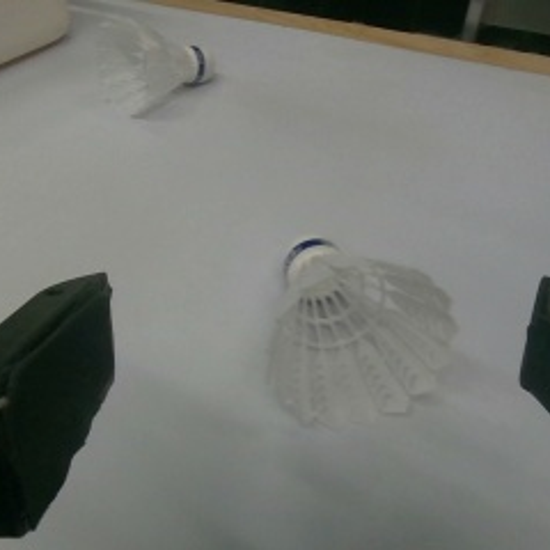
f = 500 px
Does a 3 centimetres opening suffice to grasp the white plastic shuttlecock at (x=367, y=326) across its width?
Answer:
No.
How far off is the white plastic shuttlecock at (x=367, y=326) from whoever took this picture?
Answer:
It's about 19.5 centimetres away.
